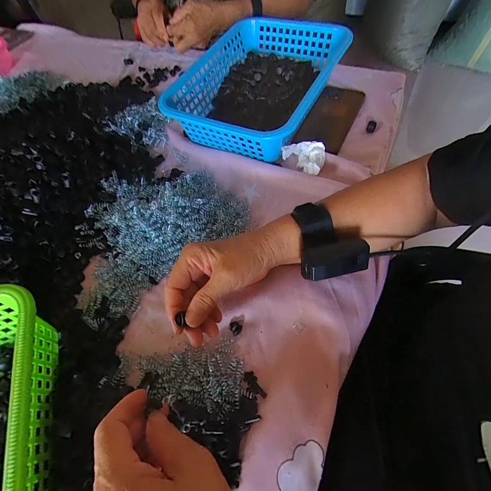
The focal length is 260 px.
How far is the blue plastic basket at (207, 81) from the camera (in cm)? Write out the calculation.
Opposite edges: (159, 107), (352, 32)
True span ≈ 35.9 cm
Span in pixels = √((352 − 159)² + (107 − 32)²) = 207 px
Depth = focal length × true span / span in pixels = 260 × 35.9 / 207 = 45.1 cm
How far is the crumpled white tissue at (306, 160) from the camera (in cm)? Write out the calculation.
Opposite edges: (281, 157), (325, 157)
True span ≈ 6.5 cm
Span in pixels = 325 − 281 = 44 px
Depth = focal length × true span / span in pixels = 260 × 6.5 / 44 = 38.4 cm
